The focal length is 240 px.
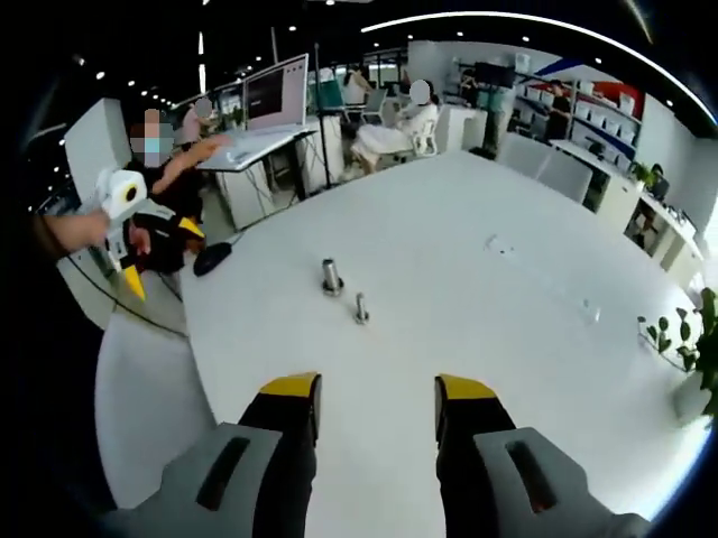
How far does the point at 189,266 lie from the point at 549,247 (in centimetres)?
88.3

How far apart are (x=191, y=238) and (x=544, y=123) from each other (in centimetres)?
436.9

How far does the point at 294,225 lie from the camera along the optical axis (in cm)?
54.7

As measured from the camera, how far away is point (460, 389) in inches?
3.34

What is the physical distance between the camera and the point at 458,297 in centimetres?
36.9

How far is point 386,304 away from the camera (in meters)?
0.370

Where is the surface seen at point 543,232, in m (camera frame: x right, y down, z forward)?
(0.452, -0.108, 0.486)

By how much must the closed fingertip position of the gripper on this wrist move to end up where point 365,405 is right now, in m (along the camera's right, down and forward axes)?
(-0.007, 0.099, 0.136)

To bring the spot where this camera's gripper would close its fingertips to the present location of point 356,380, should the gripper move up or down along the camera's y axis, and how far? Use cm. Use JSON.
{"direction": "down", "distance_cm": 7.5}

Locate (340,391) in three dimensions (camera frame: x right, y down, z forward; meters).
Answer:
(-0.035, 0.149, 0.275)

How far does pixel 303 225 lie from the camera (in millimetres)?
542

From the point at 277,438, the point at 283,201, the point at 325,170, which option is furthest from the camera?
the point at 283,201

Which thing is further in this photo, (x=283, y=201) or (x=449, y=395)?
(x=283, y=201)

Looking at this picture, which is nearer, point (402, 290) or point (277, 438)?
point (277, 438)

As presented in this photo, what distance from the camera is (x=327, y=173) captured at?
1797 millimetres

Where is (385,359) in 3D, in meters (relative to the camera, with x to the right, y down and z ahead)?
(0.024, 0.114, 0.305)

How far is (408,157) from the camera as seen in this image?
1954 millimetres

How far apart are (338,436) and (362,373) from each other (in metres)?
0.090

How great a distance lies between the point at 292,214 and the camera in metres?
0.586

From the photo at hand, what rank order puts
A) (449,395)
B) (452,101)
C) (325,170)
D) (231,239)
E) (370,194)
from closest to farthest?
(449,395), (231,239), (370,194), (325,170), (452,101)

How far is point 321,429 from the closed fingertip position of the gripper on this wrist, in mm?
180

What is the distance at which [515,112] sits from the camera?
256.9 cm

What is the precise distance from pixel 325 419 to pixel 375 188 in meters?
0.596

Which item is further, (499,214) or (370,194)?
(370,194)

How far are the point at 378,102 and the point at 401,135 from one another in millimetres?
911

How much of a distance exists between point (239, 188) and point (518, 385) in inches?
82.05

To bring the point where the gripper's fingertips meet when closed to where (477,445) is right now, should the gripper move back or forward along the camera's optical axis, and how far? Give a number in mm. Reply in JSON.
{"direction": "back", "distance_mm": 73}
